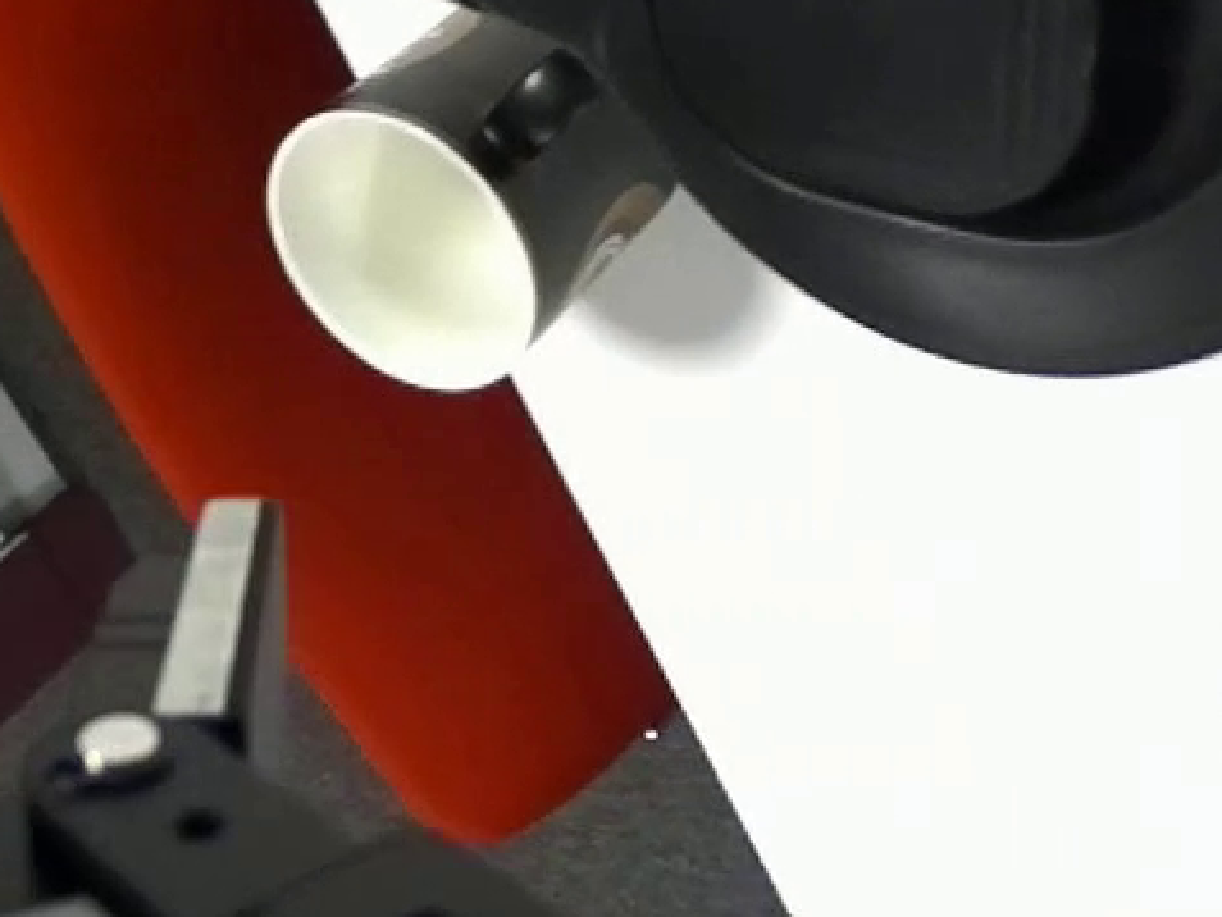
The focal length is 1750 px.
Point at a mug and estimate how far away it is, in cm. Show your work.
Location: (505, 180)
Edge pixels: (349, 91), (565, 306)
Apparent size = sqrt((565 - 349)**2 + (306 - 91)**2) = 305 px
Actual size ~ 8.1 cm
Distance from the camera = focal length * actual size / apparent size = 1750 * 8.1 / 305 = 46.5 cm
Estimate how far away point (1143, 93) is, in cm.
18.4
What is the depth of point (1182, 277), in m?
0.194
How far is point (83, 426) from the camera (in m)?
2.218
